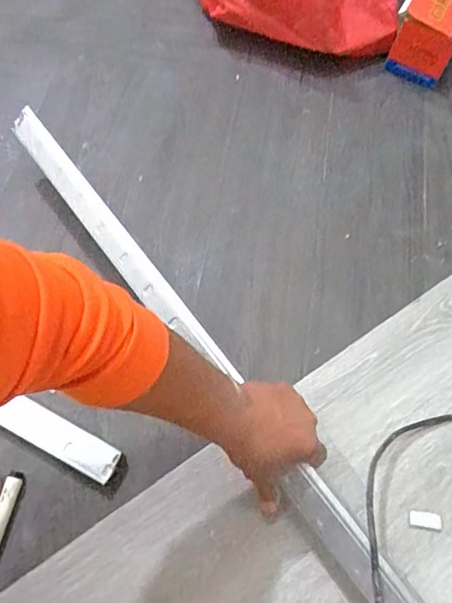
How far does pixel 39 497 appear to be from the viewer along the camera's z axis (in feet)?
1.975

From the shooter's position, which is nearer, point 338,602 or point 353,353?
point 338,602

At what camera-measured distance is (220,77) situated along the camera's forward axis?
0.832m

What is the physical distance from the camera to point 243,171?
773 millimetres

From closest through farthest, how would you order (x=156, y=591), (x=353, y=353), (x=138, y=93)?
(x=156, y=591)
(x=353, y=353)
(x=138, y=93)

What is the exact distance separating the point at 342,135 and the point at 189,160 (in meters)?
0.244

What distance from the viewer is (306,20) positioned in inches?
31.12

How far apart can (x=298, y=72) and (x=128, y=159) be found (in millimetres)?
319

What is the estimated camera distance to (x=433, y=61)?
2.623 feet

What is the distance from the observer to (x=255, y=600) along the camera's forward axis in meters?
0.581

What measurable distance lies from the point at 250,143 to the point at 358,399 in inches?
15.90

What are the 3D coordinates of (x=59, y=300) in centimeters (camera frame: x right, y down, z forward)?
(-10.1, -0.1, 31.9)

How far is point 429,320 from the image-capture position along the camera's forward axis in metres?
0.705

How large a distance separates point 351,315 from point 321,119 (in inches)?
12.74

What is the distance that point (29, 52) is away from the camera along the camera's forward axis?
2.751 feet

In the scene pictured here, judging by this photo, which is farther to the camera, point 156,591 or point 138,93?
point 138,93

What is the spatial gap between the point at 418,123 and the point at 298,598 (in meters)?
0.675

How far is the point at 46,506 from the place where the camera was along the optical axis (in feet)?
1.972

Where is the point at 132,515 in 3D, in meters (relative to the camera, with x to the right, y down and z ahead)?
(-0.103, 0.232, 0.603)

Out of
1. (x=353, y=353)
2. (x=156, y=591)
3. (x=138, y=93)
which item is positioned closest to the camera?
(x=156, y=591)

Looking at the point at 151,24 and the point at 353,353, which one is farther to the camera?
the point at 151,24

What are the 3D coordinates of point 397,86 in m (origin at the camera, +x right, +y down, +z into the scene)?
(0.284, -0.356, 0.843)

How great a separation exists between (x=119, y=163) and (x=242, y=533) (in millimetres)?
516
